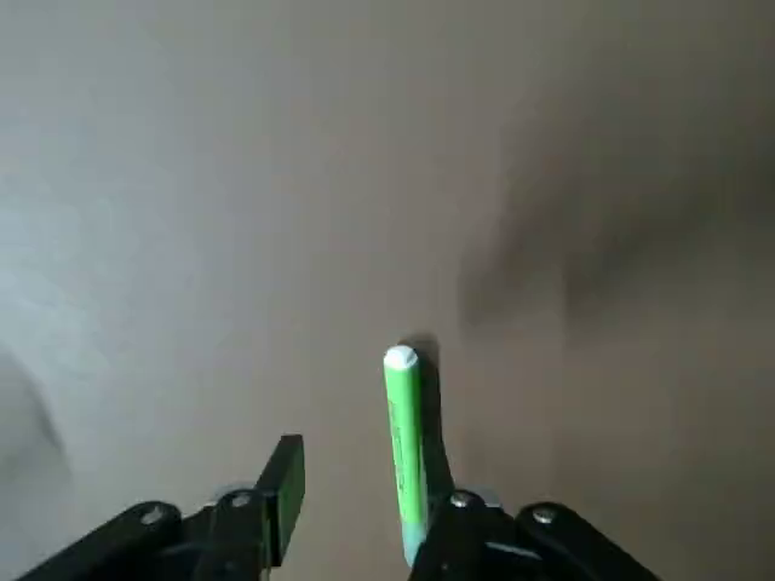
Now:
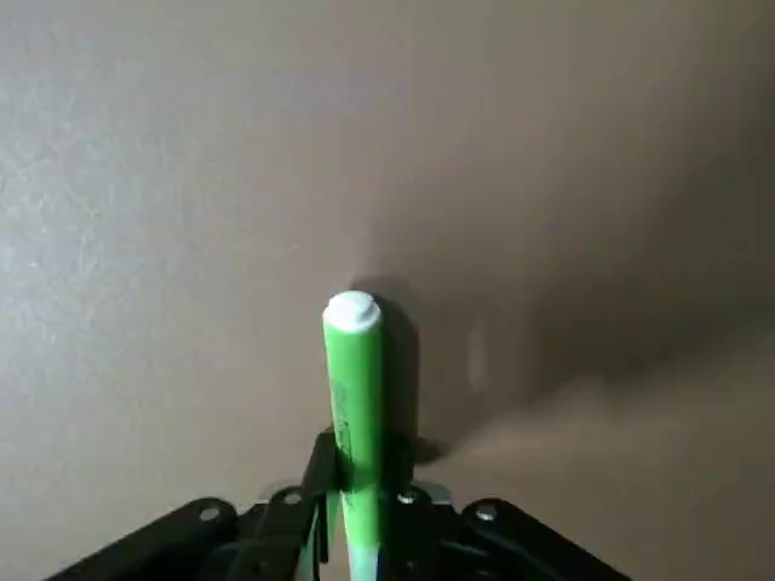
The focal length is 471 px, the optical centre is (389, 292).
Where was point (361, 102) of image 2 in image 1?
[424, 249]
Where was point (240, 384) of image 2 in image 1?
[342, 405]
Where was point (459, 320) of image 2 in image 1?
[477, 366]
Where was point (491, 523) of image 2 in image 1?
on the gripper
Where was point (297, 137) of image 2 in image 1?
[389, 266]
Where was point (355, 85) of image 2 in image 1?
[421, 241]
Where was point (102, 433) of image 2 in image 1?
[250, 438]
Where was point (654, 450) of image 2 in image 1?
[608, 456]
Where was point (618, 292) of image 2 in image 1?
[570, 350]
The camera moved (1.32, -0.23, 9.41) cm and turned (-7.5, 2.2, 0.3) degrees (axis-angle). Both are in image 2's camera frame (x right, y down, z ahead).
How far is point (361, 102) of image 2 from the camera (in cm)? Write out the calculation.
Same point in image 1: (424, 249)
Lens distortion: small
Without the rotation = (424, 249) rotated by (7.5, -2.2, -0.3) degrees = (406, 186)
Parallax in y = 186 - 102 = 84 px
Pixels from centre = 186 - 292 = -106 px
Depth = (focal length × move down - pixels from centre × move ahead) / parallax = (471 × (-0.23) - (-106) × 9.41) / 84 = (-108.33 - (-997.46)) / 84 = 889.13 / 84 = 10.6 cm
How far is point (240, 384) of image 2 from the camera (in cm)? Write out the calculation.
Same point in image 1: (342, 405)
Lens distortion: small
Without the rotation = (342, 405) rotated by (7.5, -2.2, -0.3) degrees = (325, 342)
Parallax in x = 325 - 240 = 85 px
Pixels from centre = 325 - 389 = -64 px
Depth = (focal length × move right - pixels from centre × move ahead) / parallax = (471 × 1.32 - (-64) × 9.41) / 85 = (621.72 - (-602.24)) / 85 = 1223.96 / 85 = 14.4 cm
